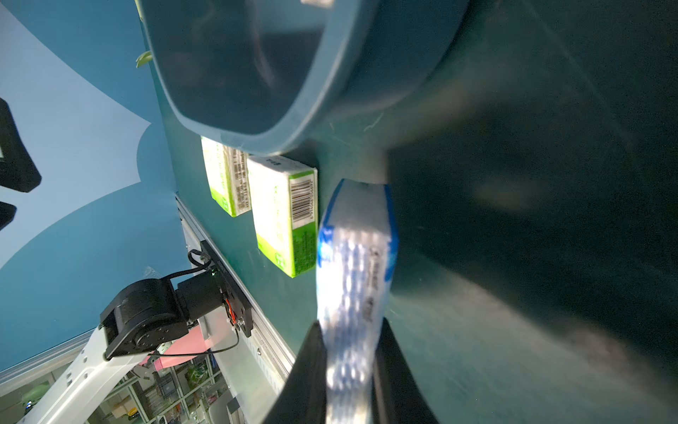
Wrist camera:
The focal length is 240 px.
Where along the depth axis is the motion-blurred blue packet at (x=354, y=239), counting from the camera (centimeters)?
The depth is 6.5 centimeters.

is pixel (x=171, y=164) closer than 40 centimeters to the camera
No.

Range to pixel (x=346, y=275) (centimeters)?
6.7 centimeters, roughly.

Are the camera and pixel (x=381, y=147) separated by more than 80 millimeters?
Yes.

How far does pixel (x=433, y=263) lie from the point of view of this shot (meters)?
The depth is 0.114 meters.

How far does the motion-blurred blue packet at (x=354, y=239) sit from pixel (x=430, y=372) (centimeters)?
That's roughly 11.4 centimeters.

